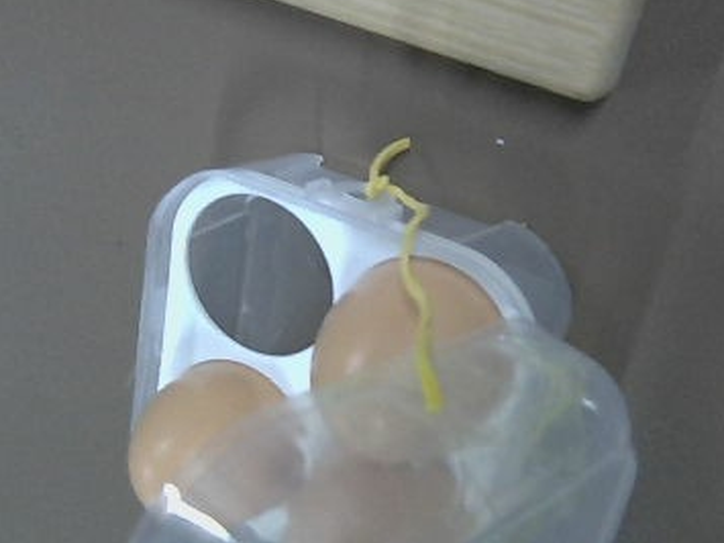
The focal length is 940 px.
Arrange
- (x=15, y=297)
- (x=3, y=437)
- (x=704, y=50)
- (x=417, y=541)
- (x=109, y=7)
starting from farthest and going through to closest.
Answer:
(x=3, y=437) > (x=15, y=297) > (x=109, y=7) > (x=704, y=50) > (x=417, y=541)

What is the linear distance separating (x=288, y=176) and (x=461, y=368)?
71 mm

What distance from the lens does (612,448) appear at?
187mm

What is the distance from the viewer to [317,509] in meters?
0.15

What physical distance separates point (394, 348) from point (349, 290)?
0.083 ft

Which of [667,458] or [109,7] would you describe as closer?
[667,458]

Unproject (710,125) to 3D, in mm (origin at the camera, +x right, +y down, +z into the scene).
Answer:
(75, -31, 200)

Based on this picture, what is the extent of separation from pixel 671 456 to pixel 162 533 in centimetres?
13.0

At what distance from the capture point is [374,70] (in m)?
0.23

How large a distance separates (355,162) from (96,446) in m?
0.15

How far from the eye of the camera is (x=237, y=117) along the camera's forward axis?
0.26 metres

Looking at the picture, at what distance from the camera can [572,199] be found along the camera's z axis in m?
0.22

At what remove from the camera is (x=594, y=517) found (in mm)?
201

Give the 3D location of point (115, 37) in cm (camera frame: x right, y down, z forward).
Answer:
(-7.0, -6.6, 27.0)

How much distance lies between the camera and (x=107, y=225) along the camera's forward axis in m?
0.29

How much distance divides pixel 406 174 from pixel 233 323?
5.9 cm

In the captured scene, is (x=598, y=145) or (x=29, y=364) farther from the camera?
(x=29, y=364)

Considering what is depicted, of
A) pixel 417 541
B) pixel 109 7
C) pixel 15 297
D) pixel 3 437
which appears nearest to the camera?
pixel 417 541

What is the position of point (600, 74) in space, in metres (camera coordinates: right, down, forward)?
(0.049, -0.040, 0.193)

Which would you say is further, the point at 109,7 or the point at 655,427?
the point at 109,7

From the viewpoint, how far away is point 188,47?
0.26 metres

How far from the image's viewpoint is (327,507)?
0.15 meters

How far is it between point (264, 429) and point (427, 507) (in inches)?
1.32
